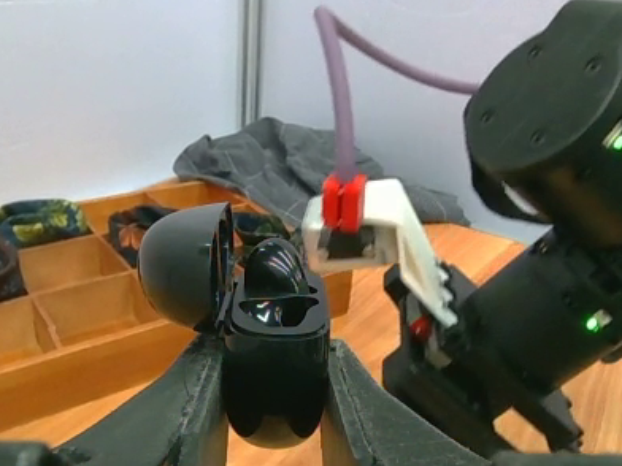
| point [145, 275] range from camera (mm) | 114 |
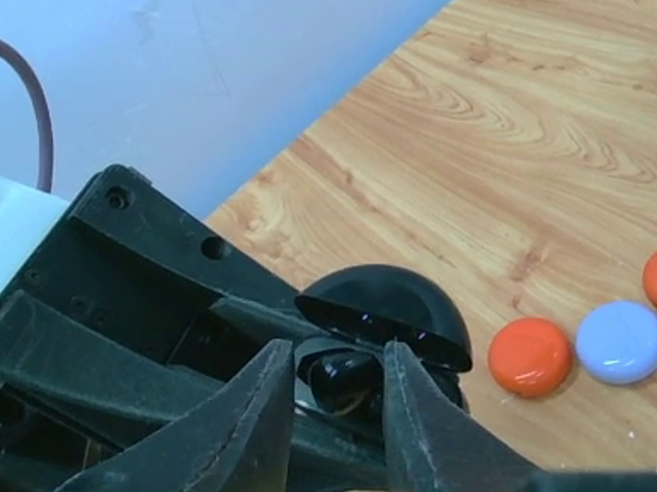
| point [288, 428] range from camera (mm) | 135 |
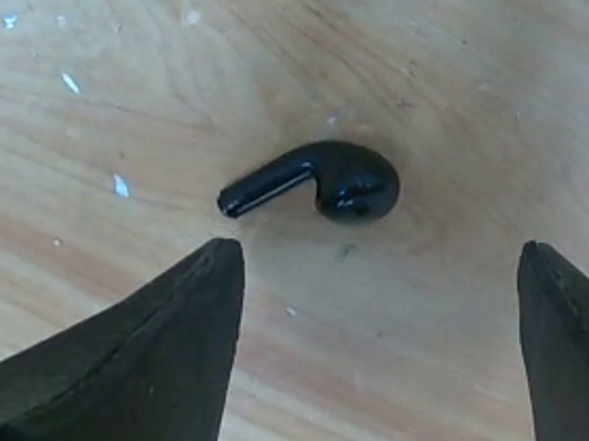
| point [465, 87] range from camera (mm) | 145 |
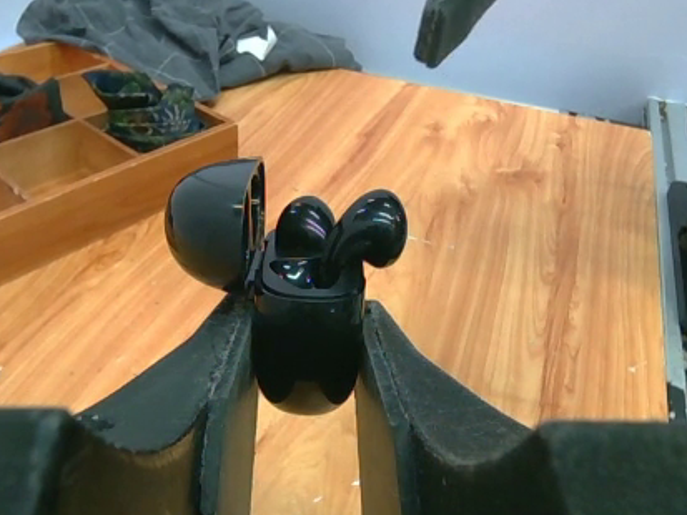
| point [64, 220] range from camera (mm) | 423 |
